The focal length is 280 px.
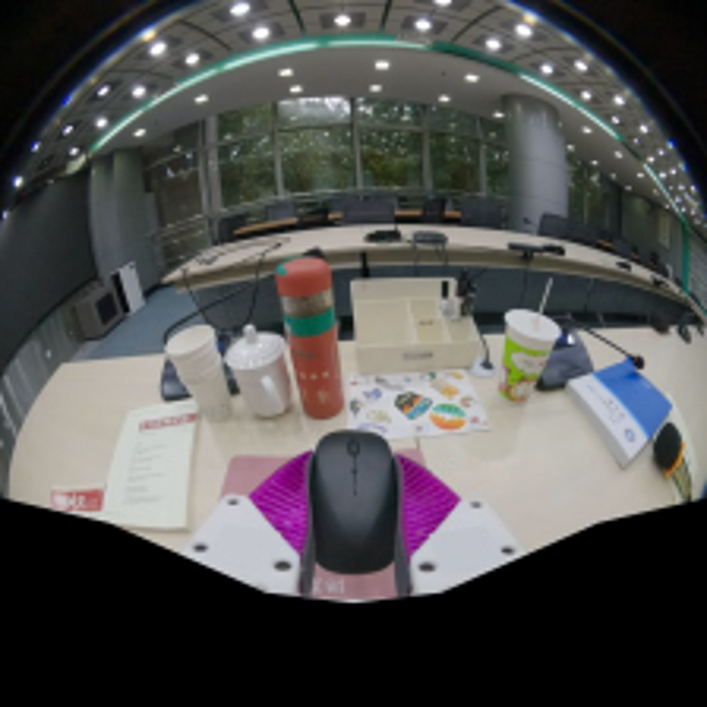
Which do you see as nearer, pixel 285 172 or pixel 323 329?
pixel 323 329

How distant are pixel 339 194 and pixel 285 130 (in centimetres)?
160.5

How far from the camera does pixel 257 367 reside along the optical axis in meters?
0.342

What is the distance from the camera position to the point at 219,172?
3.650 metres

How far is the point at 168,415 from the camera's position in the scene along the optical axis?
396mm

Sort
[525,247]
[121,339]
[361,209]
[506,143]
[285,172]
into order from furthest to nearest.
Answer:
[285,172] → [506,143] → [121,339] → [361,209] → [525,247]

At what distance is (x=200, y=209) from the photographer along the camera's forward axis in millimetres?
3865

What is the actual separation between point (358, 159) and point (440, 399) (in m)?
4.932

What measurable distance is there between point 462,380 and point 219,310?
6.824 ft

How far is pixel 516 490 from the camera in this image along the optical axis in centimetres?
26.6

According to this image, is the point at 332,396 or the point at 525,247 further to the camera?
the point at 525,247

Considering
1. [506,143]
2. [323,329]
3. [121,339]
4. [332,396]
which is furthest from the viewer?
[506,143]

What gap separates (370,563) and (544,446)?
338 millimetres

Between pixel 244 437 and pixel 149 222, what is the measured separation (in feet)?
17.986

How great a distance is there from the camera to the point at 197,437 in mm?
372

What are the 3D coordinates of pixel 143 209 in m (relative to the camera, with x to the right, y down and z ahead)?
(-3.822, -2.592, 3.322)

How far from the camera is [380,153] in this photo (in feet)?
13.002

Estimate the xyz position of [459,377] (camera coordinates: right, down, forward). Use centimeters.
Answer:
(18.5, 4.3, 46.1)

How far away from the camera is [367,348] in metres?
0.458

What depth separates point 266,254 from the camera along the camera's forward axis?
147.1 centimetres

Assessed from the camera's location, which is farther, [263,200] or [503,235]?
[263,200]

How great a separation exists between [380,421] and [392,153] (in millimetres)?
5179

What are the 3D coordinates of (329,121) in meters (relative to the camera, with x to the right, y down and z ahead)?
(-0.417, -3.987, 3.469)
